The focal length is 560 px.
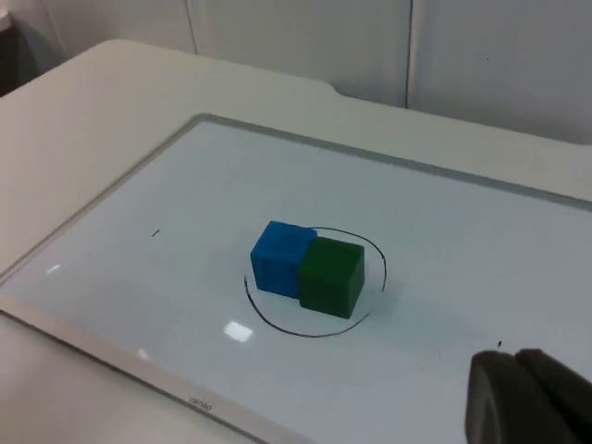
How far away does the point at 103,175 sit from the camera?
0.728 metres

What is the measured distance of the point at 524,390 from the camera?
9.8 centimetres

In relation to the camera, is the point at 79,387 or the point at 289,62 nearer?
the point at 79,387

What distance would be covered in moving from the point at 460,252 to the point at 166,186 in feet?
1.170

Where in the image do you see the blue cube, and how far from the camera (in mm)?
[280, 259], 502 mm

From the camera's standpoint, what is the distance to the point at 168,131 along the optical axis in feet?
2.609

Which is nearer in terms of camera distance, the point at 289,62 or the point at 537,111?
the point at 537,111

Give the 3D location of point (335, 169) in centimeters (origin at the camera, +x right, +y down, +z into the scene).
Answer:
(4.9, -8.4, 68.7)

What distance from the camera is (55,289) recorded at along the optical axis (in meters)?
0.578

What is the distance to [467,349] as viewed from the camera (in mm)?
481

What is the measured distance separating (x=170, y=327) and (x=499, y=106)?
527mm

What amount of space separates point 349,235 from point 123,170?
321 mm

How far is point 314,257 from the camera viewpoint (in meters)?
0.498

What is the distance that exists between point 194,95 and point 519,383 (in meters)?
0.828

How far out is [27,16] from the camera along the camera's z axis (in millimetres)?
1179

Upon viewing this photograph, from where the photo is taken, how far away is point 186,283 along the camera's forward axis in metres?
0.565

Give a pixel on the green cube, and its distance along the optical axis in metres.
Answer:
(330, 276), 0.481 metres

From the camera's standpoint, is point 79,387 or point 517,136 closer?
point 79,387

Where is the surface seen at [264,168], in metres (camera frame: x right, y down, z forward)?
(-0.039, -0.087, 0.702)
